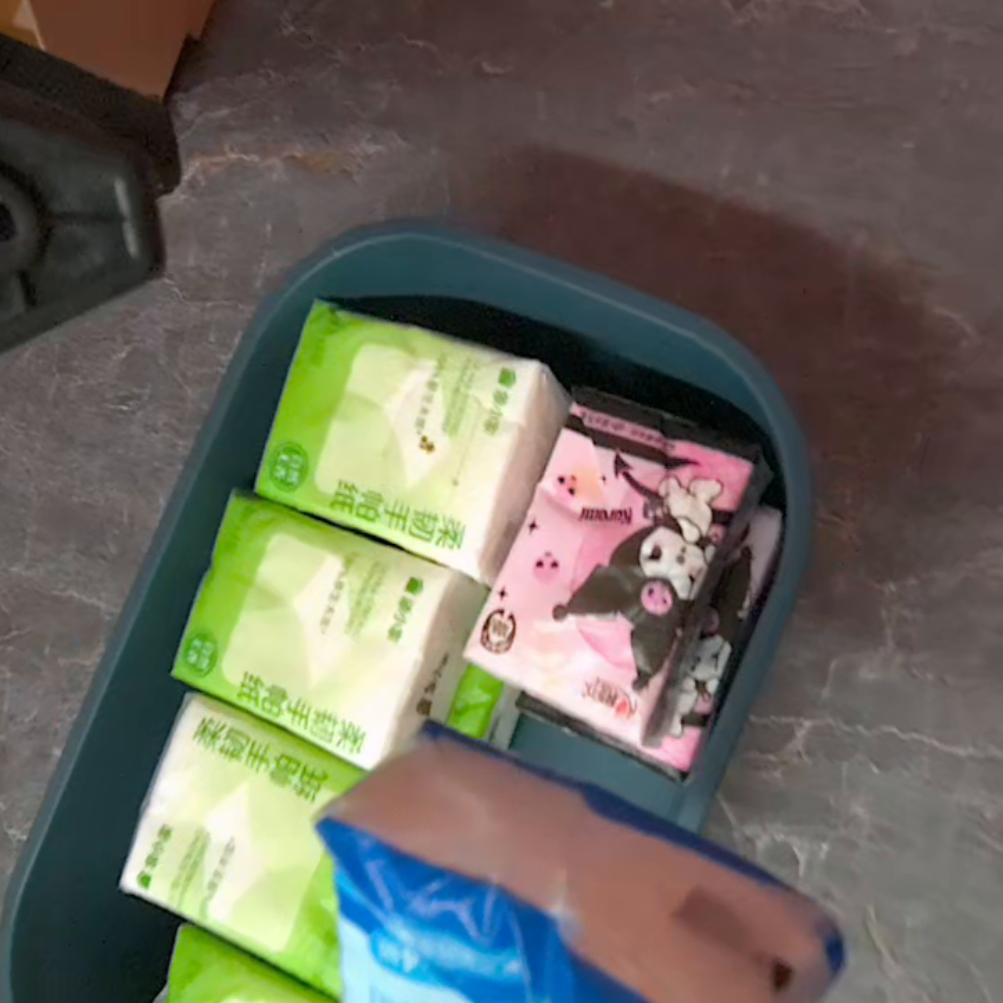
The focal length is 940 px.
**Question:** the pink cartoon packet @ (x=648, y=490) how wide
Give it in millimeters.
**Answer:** around 50 millimeters

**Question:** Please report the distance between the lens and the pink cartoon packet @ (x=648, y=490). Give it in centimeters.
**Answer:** around 22.3 centimeters

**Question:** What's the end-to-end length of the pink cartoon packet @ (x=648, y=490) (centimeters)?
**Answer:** around 7.2 centimeters

